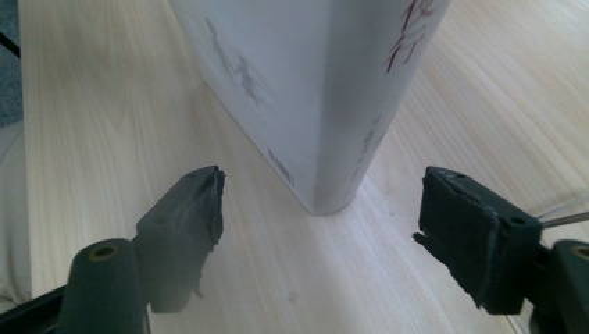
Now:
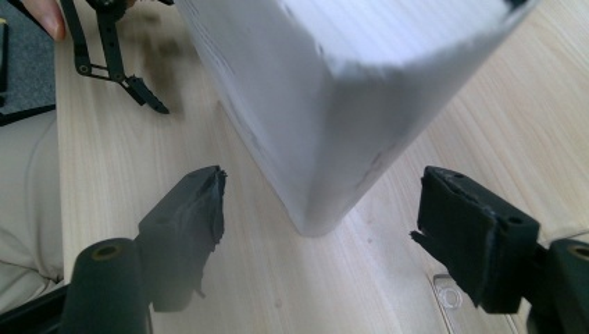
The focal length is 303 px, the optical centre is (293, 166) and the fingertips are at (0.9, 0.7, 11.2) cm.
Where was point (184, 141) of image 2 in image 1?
[168, 125]
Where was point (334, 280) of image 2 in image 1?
[356, 262]
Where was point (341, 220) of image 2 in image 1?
[355, 194]
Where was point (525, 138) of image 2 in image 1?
[547, 87]
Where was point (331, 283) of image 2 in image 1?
[353, 266]
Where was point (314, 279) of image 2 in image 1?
[333, 263]
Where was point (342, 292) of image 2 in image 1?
[367, 276]
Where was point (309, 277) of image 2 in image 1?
[326, 262]
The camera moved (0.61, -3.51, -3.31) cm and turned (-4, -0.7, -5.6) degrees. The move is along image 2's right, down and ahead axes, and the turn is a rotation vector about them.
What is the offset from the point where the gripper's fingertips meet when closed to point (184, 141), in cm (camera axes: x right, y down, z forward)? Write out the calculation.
Same point in image 1: (168, 125)
Lens distortion: small
With the camera's turn undone = (168, 125) rotated by (4, 0.7, 5.6) degrees = (176, 92)
Parallax in y = 92 - 141 = -49 px
Pixels from centre = 92 - 166 = -74 px
Depth = (focal length × move down - pixels from centre × move ahead) / parallax = (303 × (-3.51) - (-74) × (-3.31)) / (-49) = (-1063.53 - 244.94) / (-49) = -1308.47 / (-49) = 26.7 cm
Right of the camera ≈ -9.8 cm
Down from the camera ≈ -2.2 cm
Offset = (right, down, depth) - fingertips = (-9.8, -2.2, 26.7) - (0.9, 0.7, 11.2) = (-10.7, -2.9, 15.5) cm
Between the fingers? no
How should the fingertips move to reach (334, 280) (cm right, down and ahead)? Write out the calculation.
Same point in image 1: (356, 262)
Lens distortion: small
With the camera's turn undone = (356, 262) rotated by (4, 0.7, 5.6) degrees = (350, 245)
Parallax in y = 245 - 280 = -35 px
Pixels from centre = 245 - 166 = 79 px
Depth = (focal length × move down - pixels from centre × move ahead) / parallax = (303 × (-3.51) - 79 × (-3.31)) / (-35) = (-1063.53 - (-261.49)) / (-35) = -802.04 / (-35) = 22.9 cm
Right of the camera = (x - centre x) × depth / focal length = (334 - 293) × 22.9 / 303 = 3.1 cm
Down from the camera = (y - centre y) × depth / focal length = (280 - 166) × 22.9 / 303 = 8.6 cm
Offset = (right, down, depth) - fingertips = (3.1, 8.6, 22.9) - (0.9, 0.7, 11.2) = (2.2, 7.9, 11.7) cm
Between the fingers? no
